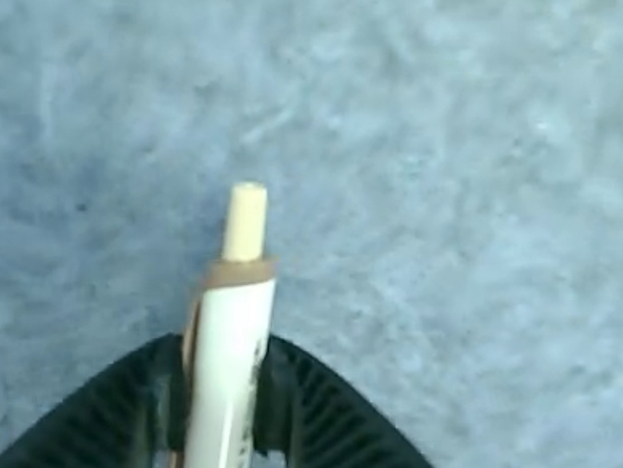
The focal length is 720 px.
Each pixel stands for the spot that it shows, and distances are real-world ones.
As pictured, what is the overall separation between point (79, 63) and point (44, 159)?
18 mm

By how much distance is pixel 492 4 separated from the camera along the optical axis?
11.5 centimetres

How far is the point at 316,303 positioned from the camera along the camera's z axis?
0.132m

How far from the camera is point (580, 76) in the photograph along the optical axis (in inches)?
4.71

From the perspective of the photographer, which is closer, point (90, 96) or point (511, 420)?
point (90, 96)

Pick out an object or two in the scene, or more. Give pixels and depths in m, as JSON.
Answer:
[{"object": "cream pen", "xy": [237, 246], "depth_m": 0.120}]

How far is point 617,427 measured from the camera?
0.479 feet

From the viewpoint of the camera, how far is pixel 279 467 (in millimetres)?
146

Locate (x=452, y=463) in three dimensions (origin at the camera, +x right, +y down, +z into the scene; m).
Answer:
(0.028, 0.046, 0.147)

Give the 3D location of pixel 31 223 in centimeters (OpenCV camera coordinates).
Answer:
(-4.9, -0.2, 12.4)

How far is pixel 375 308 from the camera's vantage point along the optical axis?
133 mm

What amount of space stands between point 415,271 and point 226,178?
3.8 centimetres

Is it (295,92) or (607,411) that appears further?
(607,411)

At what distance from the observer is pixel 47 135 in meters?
0.118

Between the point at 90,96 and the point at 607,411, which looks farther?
the point at 607,411

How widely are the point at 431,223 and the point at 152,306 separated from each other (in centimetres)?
5.2

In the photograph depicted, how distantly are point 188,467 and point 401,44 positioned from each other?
7.8 centimetres

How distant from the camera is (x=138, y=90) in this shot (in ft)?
0.382
